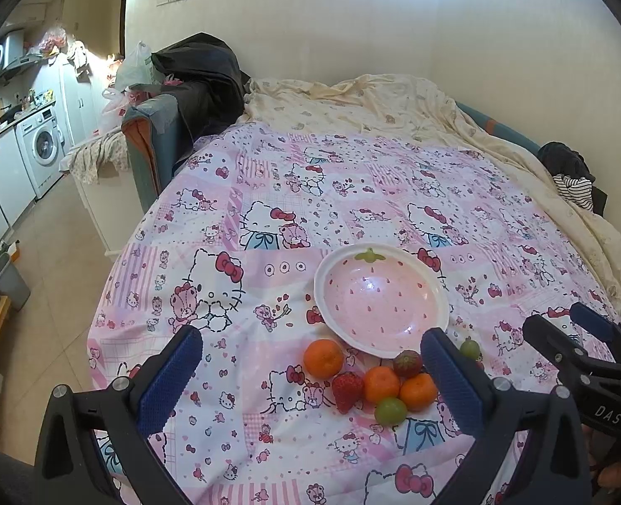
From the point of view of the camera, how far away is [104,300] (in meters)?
0.26

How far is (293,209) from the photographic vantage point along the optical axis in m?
0.48

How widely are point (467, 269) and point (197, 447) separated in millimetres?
475

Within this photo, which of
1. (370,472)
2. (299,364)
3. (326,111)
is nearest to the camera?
(370,472)

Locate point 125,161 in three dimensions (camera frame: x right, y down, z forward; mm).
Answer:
(-533, -264, 570)

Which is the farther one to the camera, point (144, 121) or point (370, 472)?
point (144, 121)

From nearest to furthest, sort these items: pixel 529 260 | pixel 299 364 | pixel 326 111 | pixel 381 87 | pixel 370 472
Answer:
pixel 370 472 → pixel 299 364 → pixel 529 260 → pixel 326 111 → pixel 381 87

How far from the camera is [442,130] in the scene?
1.10m

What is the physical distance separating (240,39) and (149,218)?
4.612ft

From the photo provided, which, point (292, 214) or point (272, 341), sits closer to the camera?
point (272, 341)

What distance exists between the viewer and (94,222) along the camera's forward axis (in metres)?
0.71

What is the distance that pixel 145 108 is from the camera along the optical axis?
14.24 inches

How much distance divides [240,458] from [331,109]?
131.6 cm

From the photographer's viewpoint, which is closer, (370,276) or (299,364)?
(299,364)

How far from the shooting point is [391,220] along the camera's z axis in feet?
1.60

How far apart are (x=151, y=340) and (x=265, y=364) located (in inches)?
5.28

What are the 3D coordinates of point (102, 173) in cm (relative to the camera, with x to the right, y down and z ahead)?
(-64.0, -24.6, 57.4)

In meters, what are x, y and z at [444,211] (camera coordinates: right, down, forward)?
(0.302, -0.093, 0.523)

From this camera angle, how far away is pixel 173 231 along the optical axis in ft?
1.17

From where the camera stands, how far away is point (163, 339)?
0.796ft

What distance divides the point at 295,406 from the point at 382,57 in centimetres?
183.0

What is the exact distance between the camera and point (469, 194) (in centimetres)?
60.9

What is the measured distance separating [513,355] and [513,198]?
0.65 m
